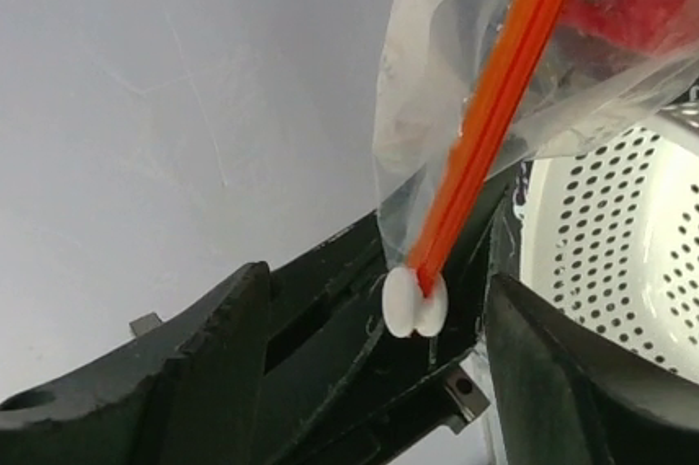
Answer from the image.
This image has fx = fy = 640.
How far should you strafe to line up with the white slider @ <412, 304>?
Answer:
11 mm to the right.
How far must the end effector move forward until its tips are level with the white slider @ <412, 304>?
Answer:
Approx. 6 mm.
